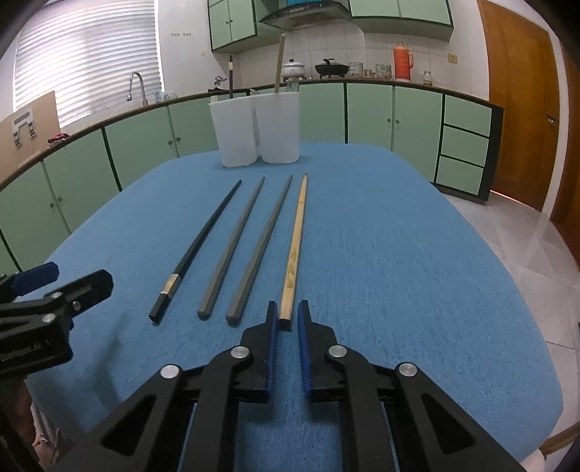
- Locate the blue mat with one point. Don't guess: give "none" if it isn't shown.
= <399, 256>
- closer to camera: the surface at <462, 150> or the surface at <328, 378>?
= surface at <328, 378>
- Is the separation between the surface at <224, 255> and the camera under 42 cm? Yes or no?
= yes
